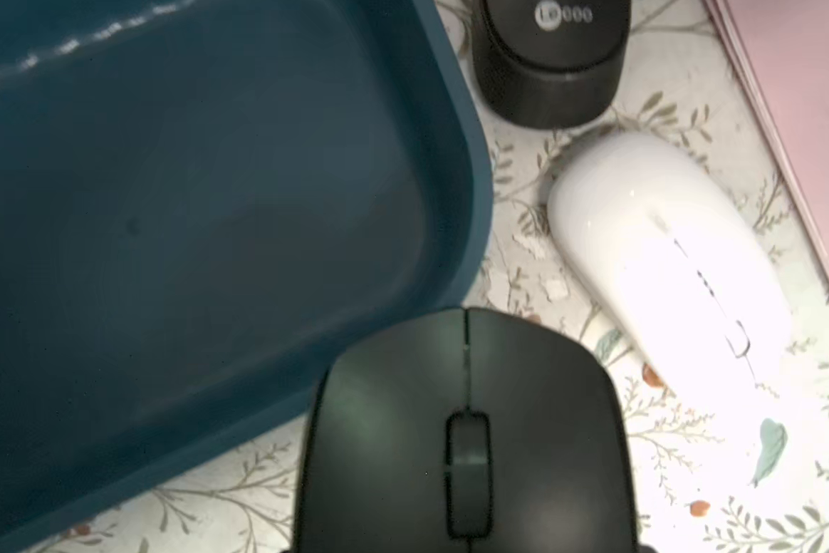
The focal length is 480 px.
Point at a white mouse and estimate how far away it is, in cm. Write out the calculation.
Location: (657, 242)
Endpoints: (585, 152), (767, 378)
Size in pixels = √((767 - 585)² + (378 - 152)²) = 290 px
True size ≈ 10.7 cm
Distance from the camera = focal length × true size / size in pixels = 480 × 10.7 / 290 = 17.7 cm
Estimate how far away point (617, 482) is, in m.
0.074
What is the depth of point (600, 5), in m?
0.172
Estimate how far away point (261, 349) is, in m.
0.188
